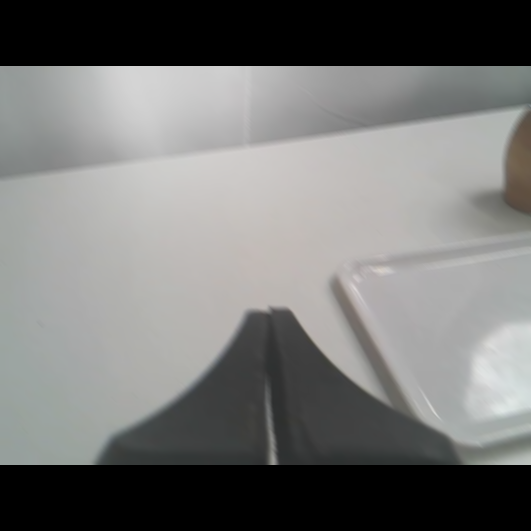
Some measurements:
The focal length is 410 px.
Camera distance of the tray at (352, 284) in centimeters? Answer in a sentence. It's roughly 36.3cm from the lens.
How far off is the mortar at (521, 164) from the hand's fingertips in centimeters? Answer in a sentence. It measures 40.6cm.
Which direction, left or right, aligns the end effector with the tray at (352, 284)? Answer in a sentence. Pretty sure it's right.
